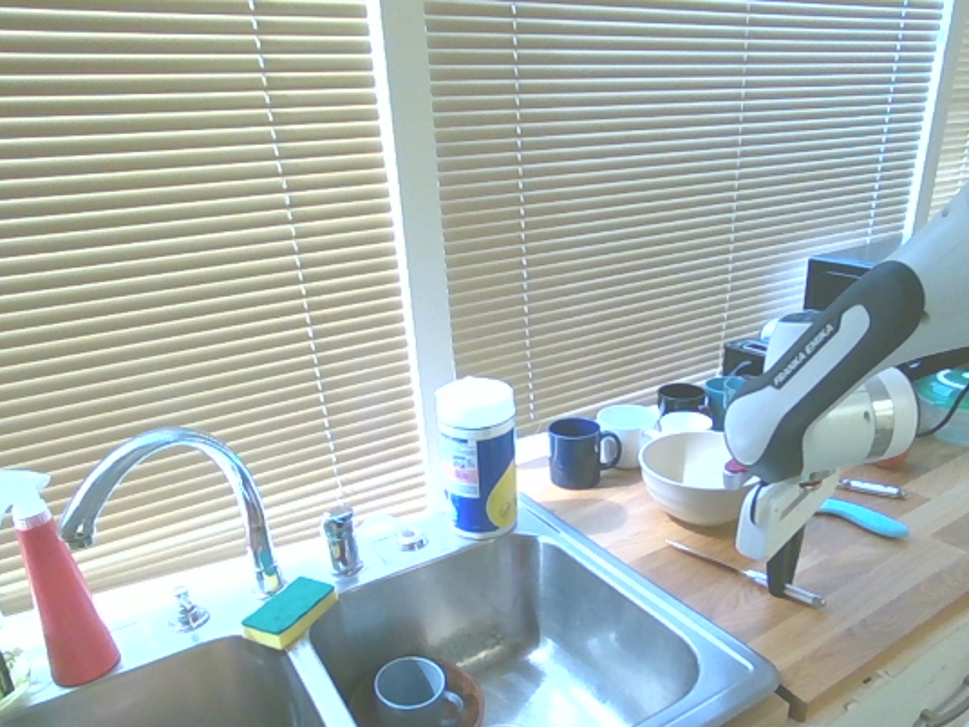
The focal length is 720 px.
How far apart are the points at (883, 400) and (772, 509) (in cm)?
16.3
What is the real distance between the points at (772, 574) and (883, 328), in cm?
43.2
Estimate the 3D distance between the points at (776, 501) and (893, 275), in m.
0.310
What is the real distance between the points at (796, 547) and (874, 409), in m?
0.263
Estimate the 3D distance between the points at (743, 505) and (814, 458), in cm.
13.6
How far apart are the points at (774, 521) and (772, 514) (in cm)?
1.3
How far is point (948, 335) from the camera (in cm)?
50.2
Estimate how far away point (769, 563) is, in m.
0.860
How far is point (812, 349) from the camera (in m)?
0.576
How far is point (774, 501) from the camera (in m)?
0.754
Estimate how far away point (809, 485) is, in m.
0.791
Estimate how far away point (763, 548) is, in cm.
76.4
